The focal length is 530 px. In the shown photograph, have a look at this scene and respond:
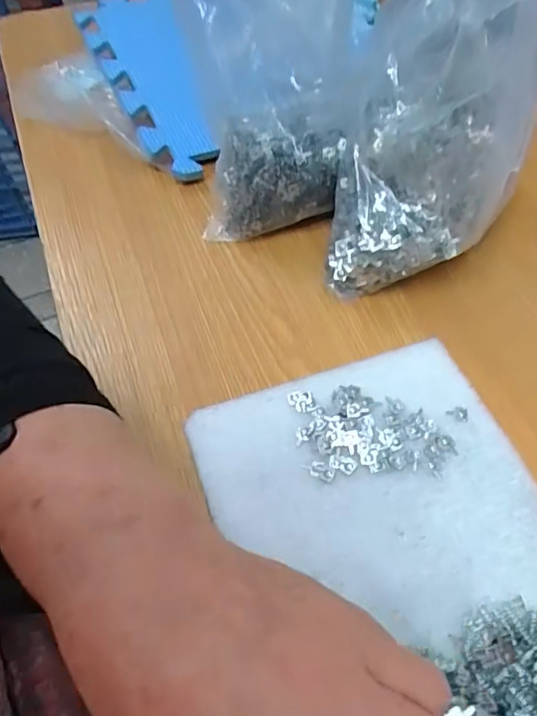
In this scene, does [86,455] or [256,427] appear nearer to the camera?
[86,455]

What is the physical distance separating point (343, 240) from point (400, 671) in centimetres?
28.8

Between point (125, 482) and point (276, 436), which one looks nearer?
point (125, 482)

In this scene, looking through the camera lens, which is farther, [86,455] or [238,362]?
[238,362]

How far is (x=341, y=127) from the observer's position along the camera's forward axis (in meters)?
0.404

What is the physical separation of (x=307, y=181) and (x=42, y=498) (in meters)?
0.308

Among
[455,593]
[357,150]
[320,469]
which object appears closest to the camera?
[455,593]

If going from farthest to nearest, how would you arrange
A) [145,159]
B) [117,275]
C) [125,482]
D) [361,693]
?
1. [145,159]
2. [117,275]
3. [125,482]
4. [361,693]

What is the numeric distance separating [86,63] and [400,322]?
19.11 inches

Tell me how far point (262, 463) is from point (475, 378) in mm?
167

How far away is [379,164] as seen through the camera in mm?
386

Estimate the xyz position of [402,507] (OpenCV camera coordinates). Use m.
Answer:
(0.080, 0.089, 0.301)

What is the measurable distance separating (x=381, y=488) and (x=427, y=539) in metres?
0.039

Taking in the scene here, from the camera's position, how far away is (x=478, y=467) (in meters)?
0.314

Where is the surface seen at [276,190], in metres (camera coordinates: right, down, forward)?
(0.007, -0.129, 0.415)

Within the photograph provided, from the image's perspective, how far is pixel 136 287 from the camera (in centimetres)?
41.5

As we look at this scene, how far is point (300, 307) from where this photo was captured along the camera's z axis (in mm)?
405

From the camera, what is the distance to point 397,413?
33.5 cm

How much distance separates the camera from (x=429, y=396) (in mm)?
342

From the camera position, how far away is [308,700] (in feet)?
0.520

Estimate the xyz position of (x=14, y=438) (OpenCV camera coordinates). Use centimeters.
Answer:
(-10.0, 3.2, 21.8)

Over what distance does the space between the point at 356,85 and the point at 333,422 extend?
240mm

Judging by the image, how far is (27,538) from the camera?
0.193m
